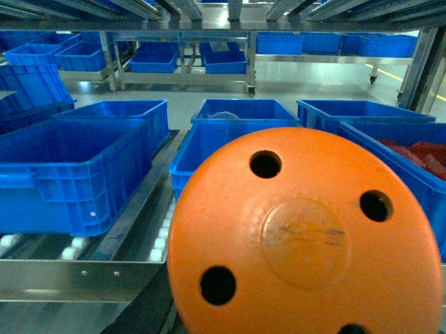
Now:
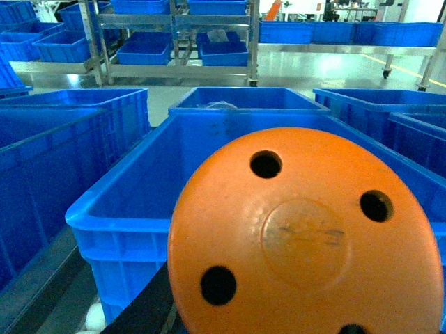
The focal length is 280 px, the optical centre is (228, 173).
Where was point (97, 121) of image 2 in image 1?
[144, 129]
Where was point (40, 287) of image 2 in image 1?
[132, 219]
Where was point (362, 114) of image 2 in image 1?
[323, 123]
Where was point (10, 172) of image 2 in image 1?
[114, 159]
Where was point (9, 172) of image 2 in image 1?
[114, 159]
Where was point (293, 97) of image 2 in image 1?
[279, 109]
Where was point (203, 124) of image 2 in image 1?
[215, 130]
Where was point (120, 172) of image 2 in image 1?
[181, 157]
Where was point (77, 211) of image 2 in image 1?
[172, 170]
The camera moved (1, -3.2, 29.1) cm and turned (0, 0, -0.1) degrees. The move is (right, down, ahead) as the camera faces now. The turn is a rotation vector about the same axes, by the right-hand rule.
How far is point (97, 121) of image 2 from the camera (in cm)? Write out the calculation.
Match in image 1: (144, 129)
Lens distortion: small
With the camera's turn undone = (144, 129) rotated by (0, 0, 0.1) degrees = (144, 129)
Parallax in x = 144 - 97 = 47 px
Pixels from centre = 144 - 228 = -84 px
Depth = (focal length * move right - pixels from centre * move ahead) / parallax = (280 * 1 - (-84) * 29.1) / 47 = (280 - (-2444.4)) / 47 = 2724.4 / 47 = 58.0 cm
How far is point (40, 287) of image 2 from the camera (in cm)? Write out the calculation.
Match in image 1: (132, 219)
Lens distortion: small
With the camera's turn undone = (132, 219) rotated by (0, 0, 0.1) degrees = (132, 219)
Parallax in x = 132 - 40 = 92 px
Pixels from centre = 132 - 228 = -96 px
Depth = (focal length * move right - pixels from centre * move ahead) / parallax = (280 * 1 - (-96) * 29.1) / 92 = (280 - (-2793.6)) / 92 = 3073.6 / 92 = 33.4 cm
